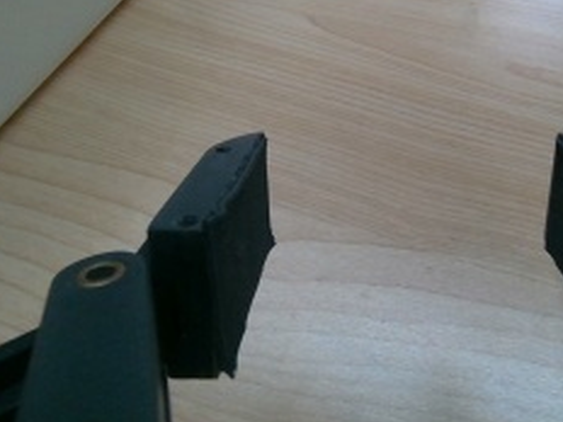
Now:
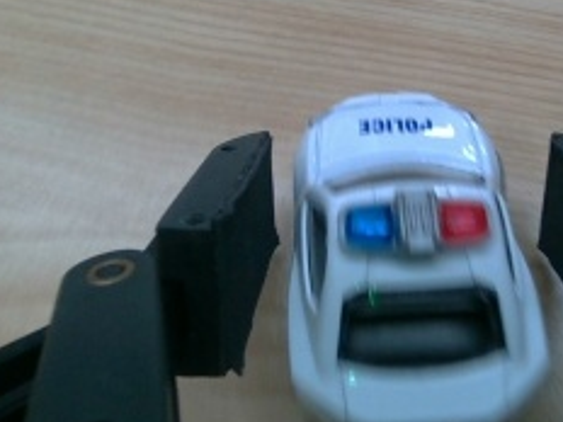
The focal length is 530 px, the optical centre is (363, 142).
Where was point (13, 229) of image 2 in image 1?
[328, 235]
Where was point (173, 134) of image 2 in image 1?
[425, 186]
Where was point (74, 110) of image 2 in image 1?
[357, 163]
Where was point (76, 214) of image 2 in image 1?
[368, 230]
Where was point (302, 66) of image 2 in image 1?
[507, 151]
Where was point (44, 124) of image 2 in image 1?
[339, 170]
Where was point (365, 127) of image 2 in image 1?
out of view
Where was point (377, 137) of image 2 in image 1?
out of view
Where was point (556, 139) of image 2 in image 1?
on the gripper
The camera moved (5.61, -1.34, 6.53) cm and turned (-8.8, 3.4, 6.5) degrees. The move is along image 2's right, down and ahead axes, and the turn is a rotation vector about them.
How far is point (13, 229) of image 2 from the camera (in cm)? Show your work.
Match in image 1: (328, 235)
Lens distortion: small
Without the rotation = (328, 235) rotated by (8.8, -3.4, -6.5) degrees = (303, 158)
Shift in x = 303 − 13 = 290 px
Pixels from centre = 303 − 363 = -60 px
Depth = (focal length × move right − pixels from centre × move ahead) / shift = (530 × 5.61 − (-60) × 6.53) / 290 = (2973.3 − (-391.8)) / 290 = 3365.1 / 290 = 11.6 cm
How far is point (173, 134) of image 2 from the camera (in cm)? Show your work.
Match in image 1: (425, 186)
Lens distortion: small
Without the rotation = (425, 186) rotated by (8.8, -3.4, -6.5) degrees = (393, 99)
Shift in x = 393 − 173 = 220 px
Pixels from centre = 393 − 363 = 30 px
Depth = (focal length × move right − pixels from centre × move ahead) / shift = (530 × 5.61 − 30 × 6.53) / 220 = (2973.3 − 195.9) / 220 = 2777.4 / 220 = 12.6 cm
